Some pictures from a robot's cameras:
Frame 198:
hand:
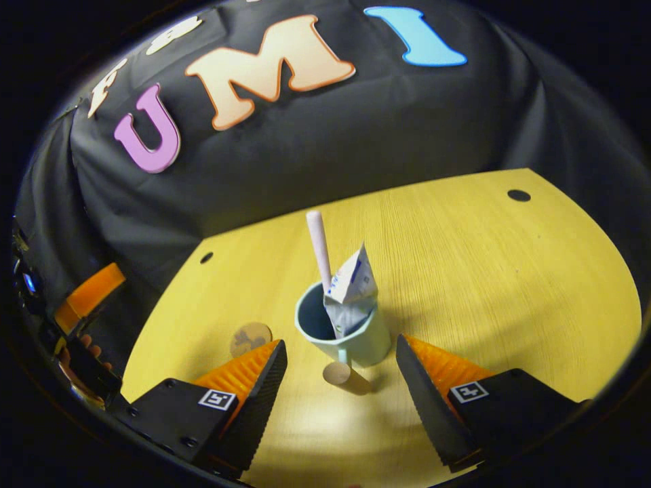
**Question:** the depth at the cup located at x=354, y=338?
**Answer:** 0.152 meters

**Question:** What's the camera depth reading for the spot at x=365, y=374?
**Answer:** 0.201 meters

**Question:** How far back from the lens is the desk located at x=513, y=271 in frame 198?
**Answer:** 0.212 meters

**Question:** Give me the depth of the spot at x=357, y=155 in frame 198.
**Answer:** 0.473 meters

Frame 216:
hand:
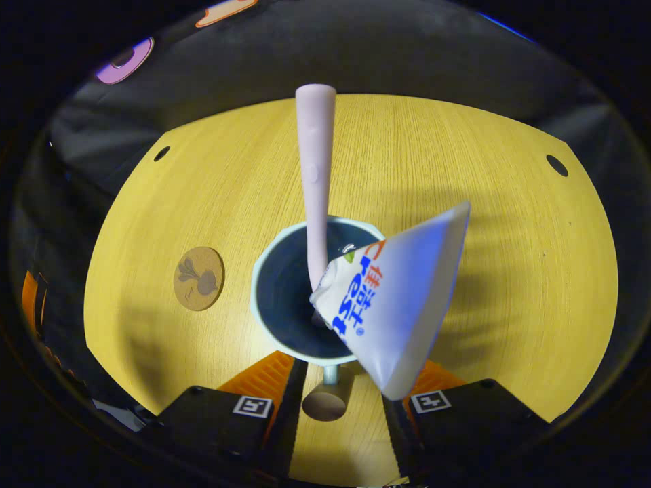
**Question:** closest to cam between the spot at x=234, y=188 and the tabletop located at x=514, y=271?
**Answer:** the tabletop located at x=514, y=271

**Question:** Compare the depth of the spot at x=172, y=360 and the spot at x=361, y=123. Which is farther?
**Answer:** the spot at x=361, y=123

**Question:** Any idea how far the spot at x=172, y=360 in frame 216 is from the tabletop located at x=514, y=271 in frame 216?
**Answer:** 0.428 meters

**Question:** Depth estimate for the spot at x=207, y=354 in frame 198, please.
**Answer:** 0.299 meters

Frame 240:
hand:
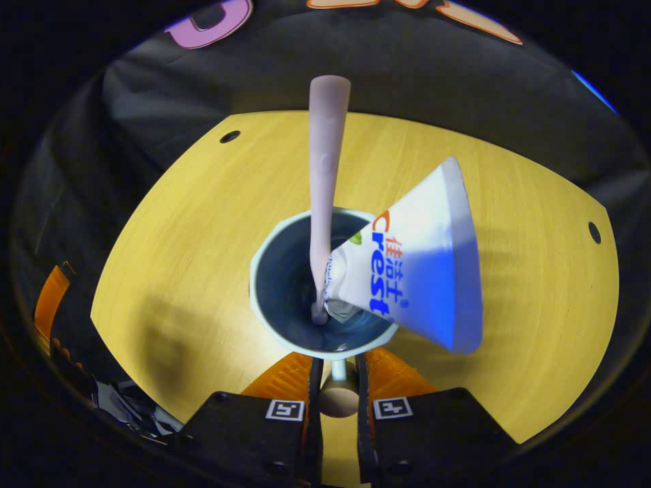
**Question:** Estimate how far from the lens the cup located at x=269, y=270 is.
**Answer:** 0.114 meters

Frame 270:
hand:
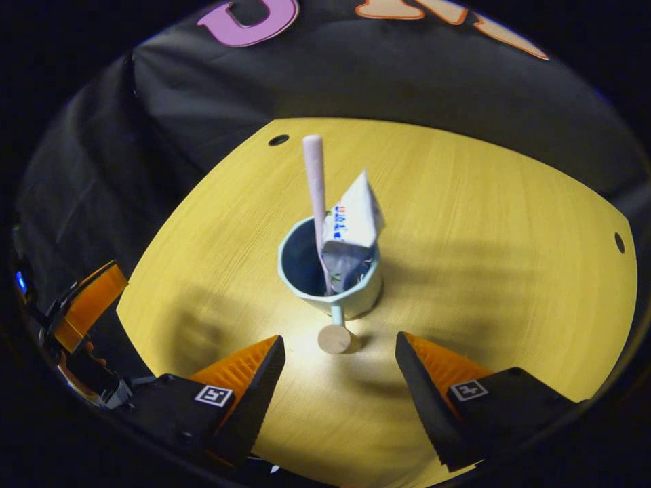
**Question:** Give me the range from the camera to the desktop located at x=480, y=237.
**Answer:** 0.248 meters

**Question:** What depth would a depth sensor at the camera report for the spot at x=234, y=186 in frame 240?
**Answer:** 0.318 meters

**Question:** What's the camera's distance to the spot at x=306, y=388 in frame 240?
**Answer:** 0.074 meters

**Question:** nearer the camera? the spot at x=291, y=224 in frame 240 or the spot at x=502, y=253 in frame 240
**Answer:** the spot at x=291, y=224 in frame 240

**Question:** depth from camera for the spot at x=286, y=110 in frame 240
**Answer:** 0.429 meters

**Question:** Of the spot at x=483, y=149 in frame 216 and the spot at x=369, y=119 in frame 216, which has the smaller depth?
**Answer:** the spot at x=483, y=149 in frame 216

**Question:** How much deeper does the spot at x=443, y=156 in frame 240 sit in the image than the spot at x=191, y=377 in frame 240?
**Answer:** 0.097 meters

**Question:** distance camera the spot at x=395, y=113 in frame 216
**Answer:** 0.289 meters

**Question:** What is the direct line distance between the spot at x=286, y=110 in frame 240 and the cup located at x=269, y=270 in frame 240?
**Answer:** 0.503 meters

